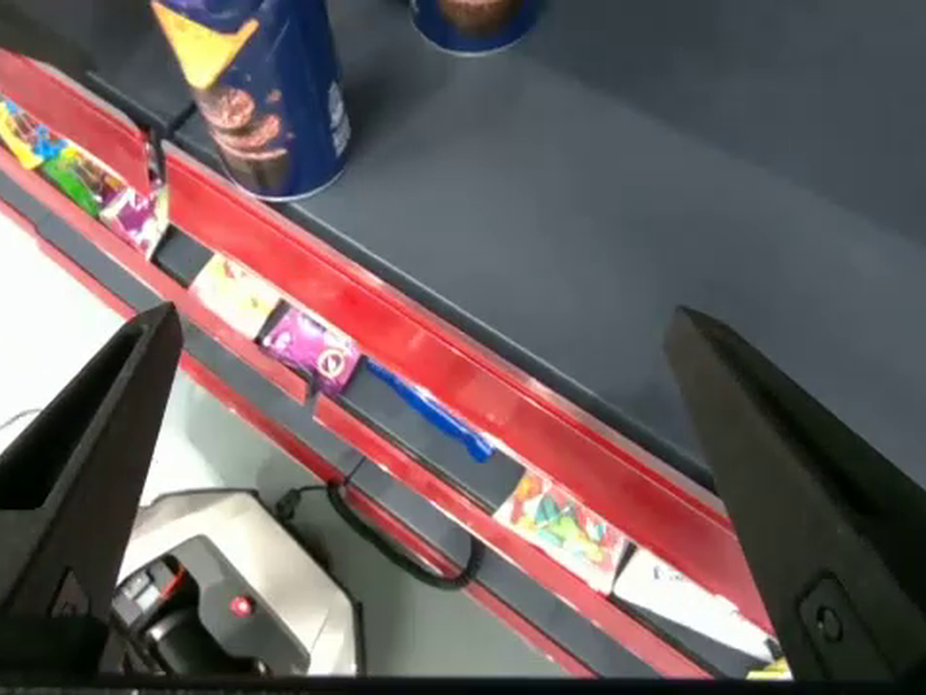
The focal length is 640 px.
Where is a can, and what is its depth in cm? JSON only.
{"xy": [251, 45], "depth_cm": 21.1}
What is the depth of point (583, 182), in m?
0.291
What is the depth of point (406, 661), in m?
1.030
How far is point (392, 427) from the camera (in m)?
0.682
